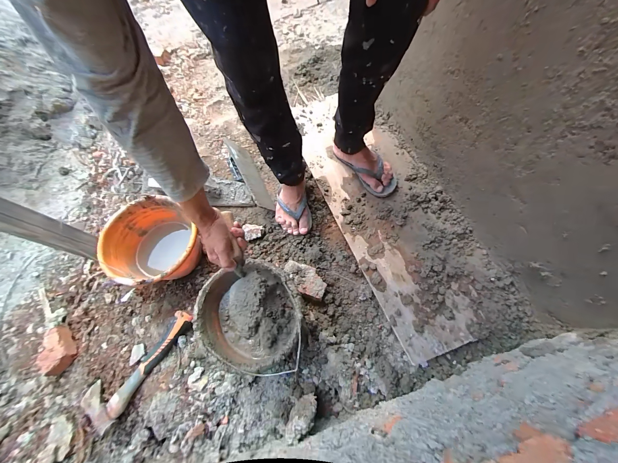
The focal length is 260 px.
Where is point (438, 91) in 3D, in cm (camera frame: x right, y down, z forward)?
(32.8, -35.4, 66.4)

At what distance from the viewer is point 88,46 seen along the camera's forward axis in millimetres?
236

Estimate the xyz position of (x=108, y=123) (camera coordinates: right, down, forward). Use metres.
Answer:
(-0.242, -0.130, 0.315)

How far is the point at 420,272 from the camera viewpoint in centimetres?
68.1

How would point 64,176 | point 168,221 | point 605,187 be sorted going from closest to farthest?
1. point 605,187
2. point 168,221
3. point 64,176

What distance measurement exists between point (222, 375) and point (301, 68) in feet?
3.65

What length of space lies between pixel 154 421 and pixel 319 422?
0.41m

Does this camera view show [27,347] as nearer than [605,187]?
No

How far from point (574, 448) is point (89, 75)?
0.56 meters

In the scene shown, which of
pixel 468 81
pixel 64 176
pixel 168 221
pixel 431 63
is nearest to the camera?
pixel 468 81

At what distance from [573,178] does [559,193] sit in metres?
0.04

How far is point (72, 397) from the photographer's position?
0.72m

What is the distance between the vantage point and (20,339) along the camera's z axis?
80.8 cm

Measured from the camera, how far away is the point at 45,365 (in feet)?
2.36

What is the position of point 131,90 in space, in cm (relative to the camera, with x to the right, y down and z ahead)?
(-19.5, -15.5, 28.7)

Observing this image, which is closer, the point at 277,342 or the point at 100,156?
the point at 277,342

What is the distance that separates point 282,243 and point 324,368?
363 mm

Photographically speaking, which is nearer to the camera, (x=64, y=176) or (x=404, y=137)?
(x=404, y=137)

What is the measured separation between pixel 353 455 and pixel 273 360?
0.20 metres

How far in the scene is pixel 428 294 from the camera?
652 millimetres

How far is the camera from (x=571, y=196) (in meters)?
0.45

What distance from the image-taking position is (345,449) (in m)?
0.41

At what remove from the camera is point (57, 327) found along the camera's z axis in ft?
2.53
